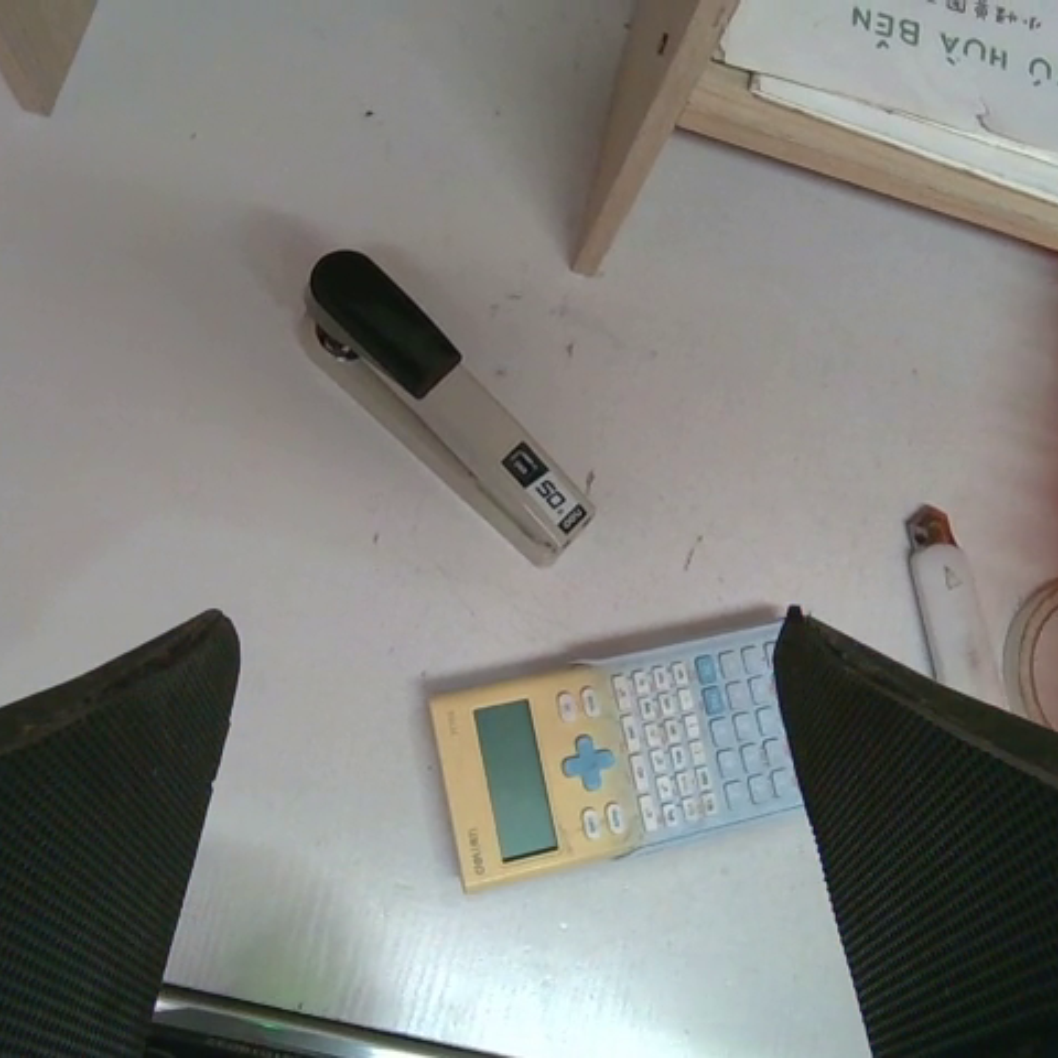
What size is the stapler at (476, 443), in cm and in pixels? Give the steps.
Real size ≈ 14.1 cm
Edges: (312, 279), (572, 539)
Apparent size = √((572 − 312)² + (539 − 279)²) = 368 px
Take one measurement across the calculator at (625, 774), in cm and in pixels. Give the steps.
Real size ≈ 7.6 cm
Edges: (600, 663), (642, 850)
Apparent size = √((642 − 600)² + (850 − 663)²) = 192 px
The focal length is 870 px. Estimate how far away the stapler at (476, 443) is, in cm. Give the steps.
Depth = focal length × real size ÷ apparent size = 870 × 14.1 ÷ 368 = 33.3 cm
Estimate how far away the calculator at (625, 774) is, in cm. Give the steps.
Depth = focal length × real size ÷ apparent size = 870 × 7.6 ÷ 192 = 34.4 cm
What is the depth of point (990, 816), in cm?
8.2
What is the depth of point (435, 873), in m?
0.344
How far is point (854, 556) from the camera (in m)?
0.402
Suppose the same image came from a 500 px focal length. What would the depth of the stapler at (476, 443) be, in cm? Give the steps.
Depth = focal length × real size ÷ apparent size = 500 × 14.1 ÷ 368 = 19.2 cm
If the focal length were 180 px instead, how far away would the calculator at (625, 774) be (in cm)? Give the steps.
Depth = focal length × real size ÷ apparent size = 180 × 7.6 ÷ 192 = 7.1 cm
